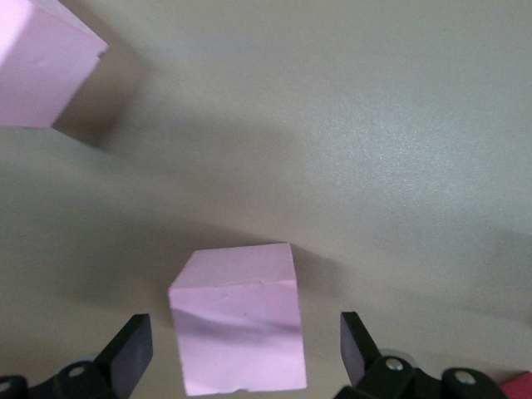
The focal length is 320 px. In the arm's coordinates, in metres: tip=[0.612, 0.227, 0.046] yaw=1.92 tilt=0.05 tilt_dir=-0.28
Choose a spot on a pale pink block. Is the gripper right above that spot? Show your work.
Pale pink block: pixel (238, 327)
Going straight down, the gripper lands at: (246, 317)
Gap right in the image ≈ -0.004 m
Gap up in the image ≈ -0.001 m
Image right, in the arm's axes = (cos(yaw), sin(yaw)) = (cos(1.92), sin(1.92)) = (-0.342, 0.940)
Image up, in the arm's axes = (-sin(yaw), cos(yaw)) = (-0.940, -0.342)
Move = gap right × image right + gap up × image up = -0.004 × (-0.342, 0.940) + (-0.001) × (-0.940, -0.342) = (0.002, -0.003) m
Goal = tip + move = (0.612, 0.227) + (0.002, -0.003) = (0.614, 0.224) m
Length of the move = √(0.002² + (-0.003)²) = 0.004 m
Lined up (within 0.02 m)? 0.004 < 0.02, so yes
